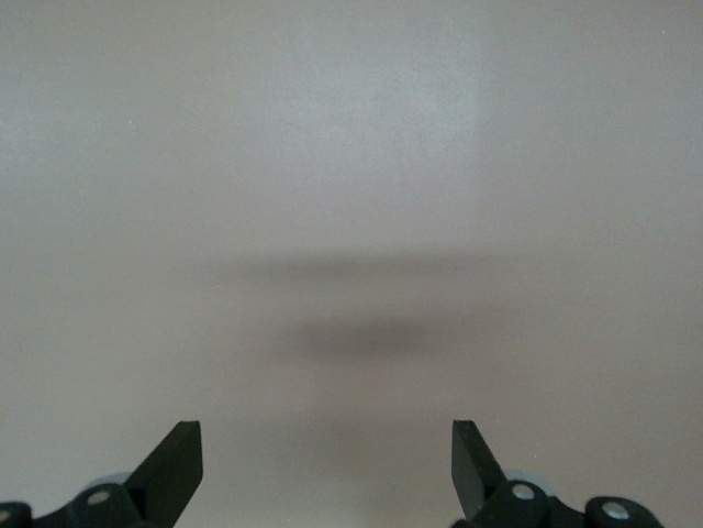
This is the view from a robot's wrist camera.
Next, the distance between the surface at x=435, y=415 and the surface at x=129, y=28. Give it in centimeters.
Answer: 56 cm
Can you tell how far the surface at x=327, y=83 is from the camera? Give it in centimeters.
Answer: 45 cm
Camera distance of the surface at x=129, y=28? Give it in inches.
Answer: 18 in
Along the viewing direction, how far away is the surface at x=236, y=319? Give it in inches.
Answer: 20 in
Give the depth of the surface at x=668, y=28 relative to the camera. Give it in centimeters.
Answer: 43 cm
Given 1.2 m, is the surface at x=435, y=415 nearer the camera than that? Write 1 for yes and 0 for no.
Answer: 1
